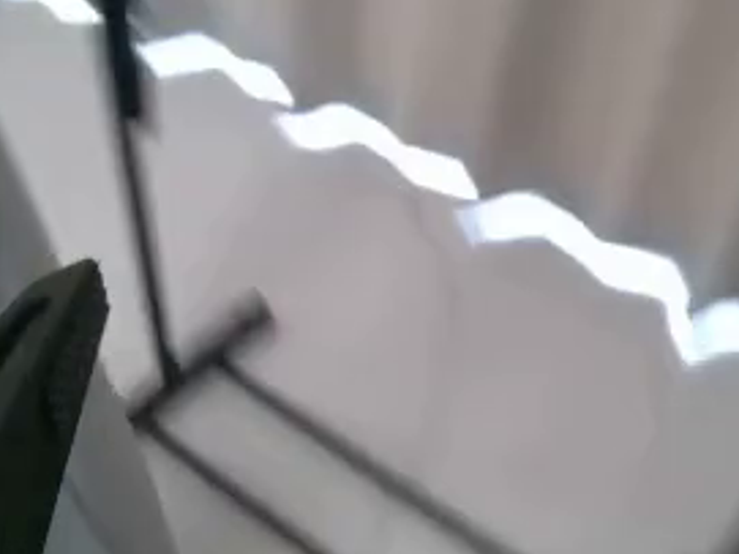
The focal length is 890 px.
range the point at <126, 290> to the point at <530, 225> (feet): 2.3
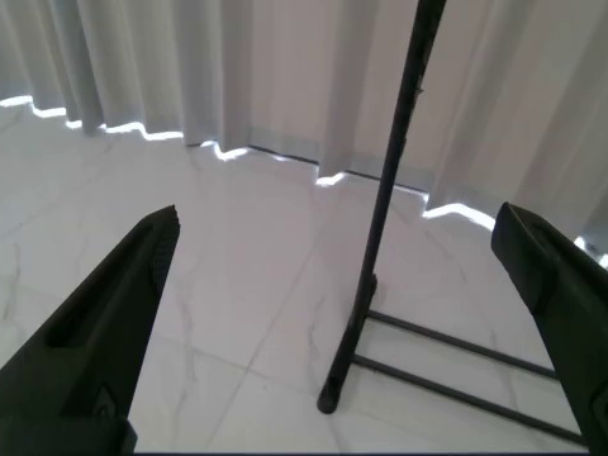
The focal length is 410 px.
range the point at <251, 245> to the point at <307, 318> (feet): 1.0
